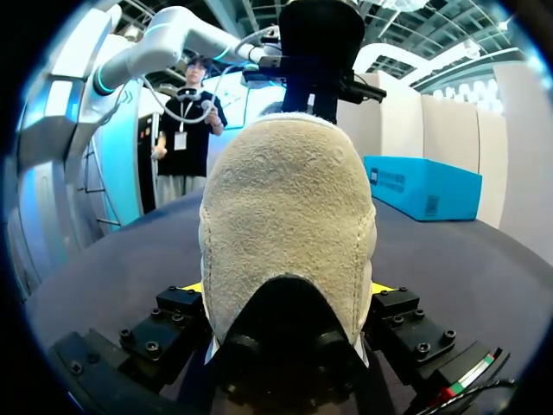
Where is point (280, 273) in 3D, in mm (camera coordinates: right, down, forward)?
(-3, 22, 63)

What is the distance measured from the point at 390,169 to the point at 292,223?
497 mm

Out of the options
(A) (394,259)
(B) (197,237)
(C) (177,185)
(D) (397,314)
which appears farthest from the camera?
(C) (177,185)

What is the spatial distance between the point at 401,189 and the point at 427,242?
0.209 meters

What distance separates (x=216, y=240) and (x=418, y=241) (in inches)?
11.78

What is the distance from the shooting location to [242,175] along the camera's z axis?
2.75 inches

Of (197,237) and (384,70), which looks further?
(384,70)

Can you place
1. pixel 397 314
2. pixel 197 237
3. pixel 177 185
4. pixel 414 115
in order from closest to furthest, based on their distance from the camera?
pixel 397 314
pixel 197 237
pixel 177 185
pixel 414 115

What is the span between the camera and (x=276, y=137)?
0.067 m

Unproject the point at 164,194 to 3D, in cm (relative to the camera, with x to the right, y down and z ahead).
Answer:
(-81.1, -12.3, 99.1)

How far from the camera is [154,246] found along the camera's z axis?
209mm

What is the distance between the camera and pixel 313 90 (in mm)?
133

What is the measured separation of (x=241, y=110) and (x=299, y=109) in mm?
1723

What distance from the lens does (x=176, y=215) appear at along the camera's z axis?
343mm

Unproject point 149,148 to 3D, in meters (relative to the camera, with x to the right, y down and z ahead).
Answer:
(-2.001, -0.933, 1.948)

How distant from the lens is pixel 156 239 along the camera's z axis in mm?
231

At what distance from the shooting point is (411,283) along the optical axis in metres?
0.150

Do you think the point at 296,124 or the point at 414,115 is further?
the point at 414,115

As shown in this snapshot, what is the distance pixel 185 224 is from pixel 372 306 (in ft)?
1.065

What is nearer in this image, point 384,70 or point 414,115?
point 414,115

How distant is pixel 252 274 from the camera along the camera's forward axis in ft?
0.211

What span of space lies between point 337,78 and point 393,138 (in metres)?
1.771

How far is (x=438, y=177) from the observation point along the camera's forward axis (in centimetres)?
30.3
